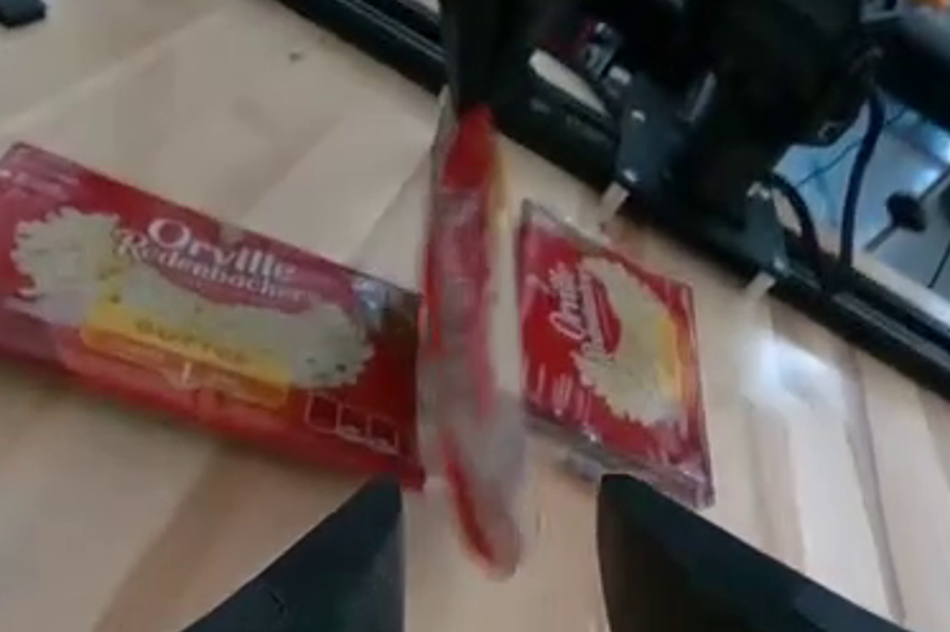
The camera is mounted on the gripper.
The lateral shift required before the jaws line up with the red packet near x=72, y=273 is 12.0 centimeters to the left.
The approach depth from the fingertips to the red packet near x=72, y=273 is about 14.8 centimeters.
